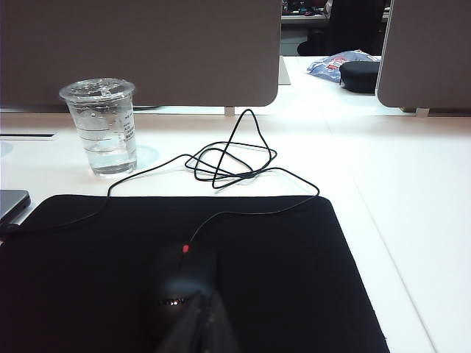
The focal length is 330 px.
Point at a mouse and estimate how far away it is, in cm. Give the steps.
Position in the image: (184, 268)
Endpoints: (152, 290), (212, 293)
Size in the image = √((212 - 152)² + (293 - 290)²) = 60 px
Actual size ≈ 4.8 cm
Distance = focal length · actual size / size in the image = 330 · 4.8 / 60 = 26.4 cm
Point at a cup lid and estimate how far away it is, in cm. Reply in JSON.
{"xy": [93, 90], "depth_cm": 43.9}
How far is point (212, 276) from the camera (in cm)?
28.3
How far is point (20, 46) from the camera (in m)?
0.667
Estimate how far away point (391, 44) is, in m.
0.634
